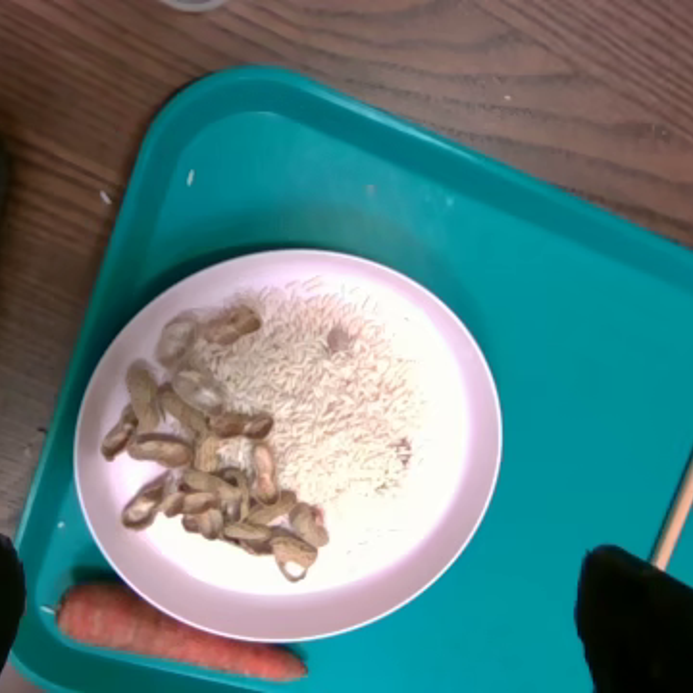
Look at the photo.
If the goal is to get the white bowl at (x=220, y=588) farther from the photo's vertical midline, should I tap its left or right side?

right

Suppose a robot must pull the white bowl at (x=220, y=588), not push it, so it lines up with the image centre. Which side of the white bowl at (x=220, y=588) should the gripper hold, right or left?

right

